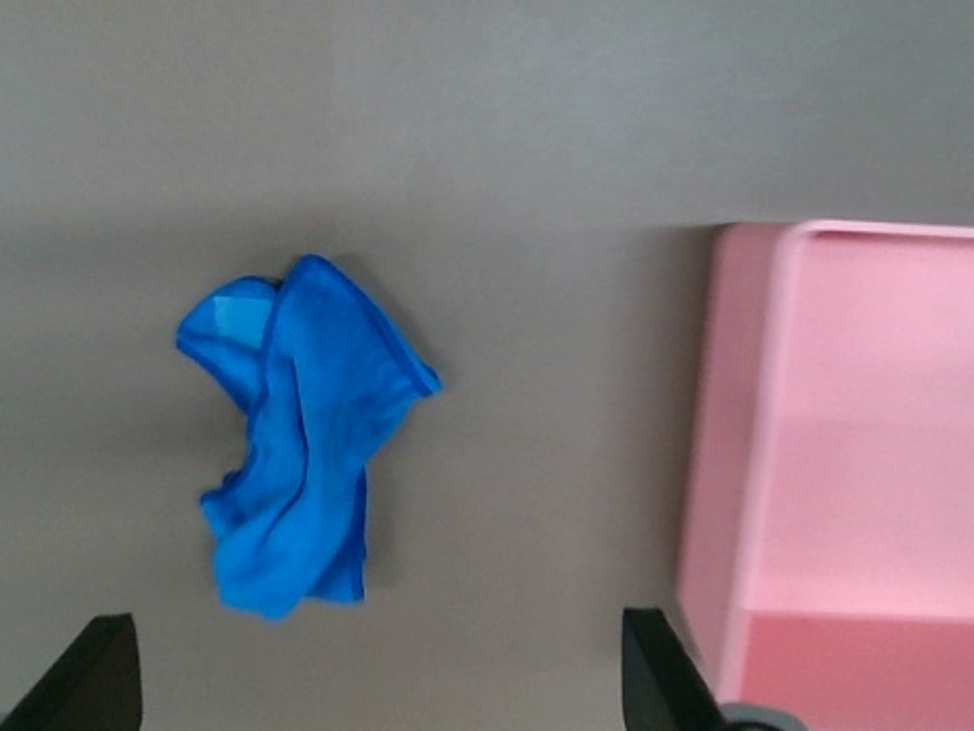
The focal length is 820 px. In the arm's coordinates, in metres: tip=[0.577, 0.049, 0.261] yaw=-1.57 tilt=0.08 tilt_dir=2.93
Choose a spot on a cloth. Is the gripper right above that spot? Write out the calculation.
Cloth: at (310, 357)
Spot straight below the gripper: (417, 346)
Gap right in the image ≈ -0.052 m
Gap up in the image ≈ 0.000 m
Image right, in the arm's axes = (cos(yaw), sin(yaw)) = (cos(-1.57), sin(-1.57)) = (0.001, -1.000)
Image up, in the arm's axes = (-sin(yaw), cos(yaw)) = (1.000, 0.001)
Move = gap right × image right + gap up × image up = -0.052 × (0.001, -1.000) + 0.000 × (1.000, 0.001) = (0.000, 0.052) m
Goal = tip + move = (0.577, 0.049) + (0.000, 0.052) = (0.577, 0.101) m
Distance to move = √(0.000² + 0.052²) = 0.052 m
Lined up (within 0.02 m)? 0.052 ≥ 0.02, so no
